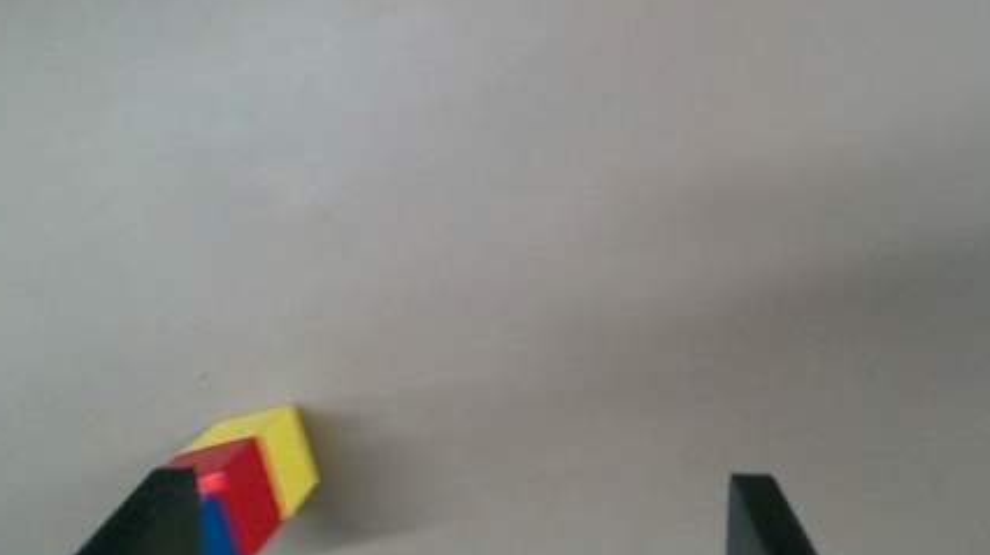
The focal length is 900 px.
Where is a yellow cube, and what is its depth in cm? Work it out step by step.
Position in the image: (277, 428)
Opposite edges: (230, 420), (317, 482)
Apparent span = sqrt((317 - 230)**2 + (482 - 420)**2) = 107 px
True span ~ 6.1 cm
Depth = focal length * true span / apparent span = 900 * 6.1 / 107 = 51.3 cm
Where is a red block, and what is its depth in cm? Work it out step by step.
Position in the image: (231, 470)
Opposite edges: (209, 447), (272, 533)
Apparent span = sqrt((272 - 209)**2 + (533 - 447)**2) = 107 px
True span ~ 5.4 cm
Depth = focal length * true span / apparent span = 900 * 5.4 / 107 = 45.4 cm
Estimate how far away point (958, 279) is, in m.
0.473
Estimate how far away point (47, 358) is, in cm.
53.4
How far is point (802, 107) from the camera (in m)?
0.474
